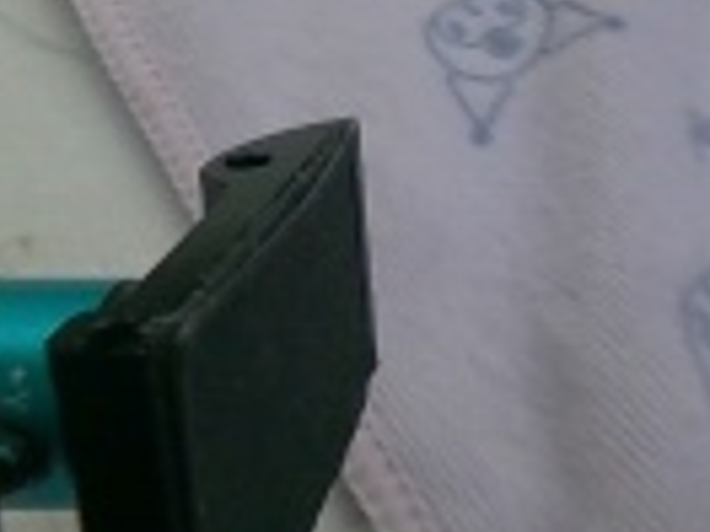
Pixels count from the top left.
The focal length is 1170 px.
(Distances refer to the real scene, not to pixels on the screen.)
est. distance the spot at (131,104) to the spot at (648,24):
8 cm
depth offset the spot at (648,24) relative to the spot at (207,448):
10 cm
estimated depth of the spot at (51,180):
16 cm
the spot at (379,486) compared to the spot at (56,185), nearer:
the spot at (379,486)
